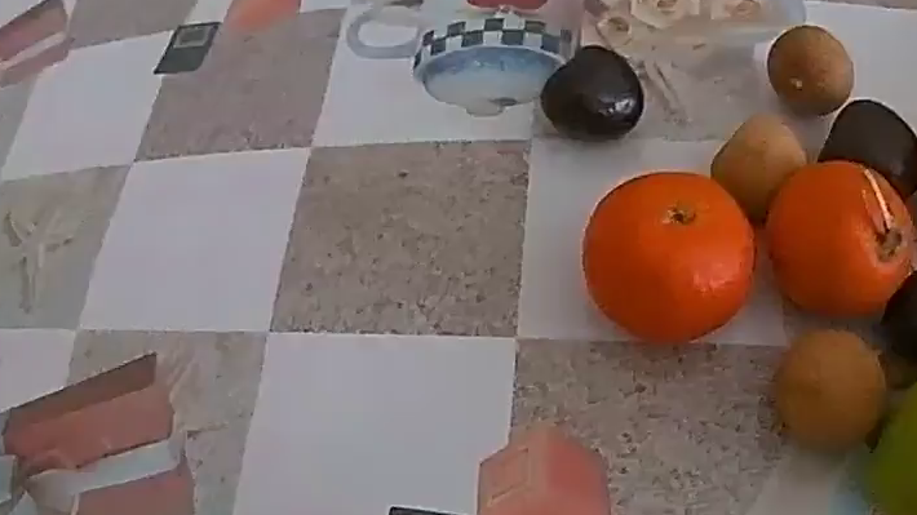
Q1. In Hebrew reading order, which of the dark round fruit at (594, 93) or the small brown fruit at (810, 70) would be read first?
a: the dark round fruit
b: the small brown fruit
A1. b

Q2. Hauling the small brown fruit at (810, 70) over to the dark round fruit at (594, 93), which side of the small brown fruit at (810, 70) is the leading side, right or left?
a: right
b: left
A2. b

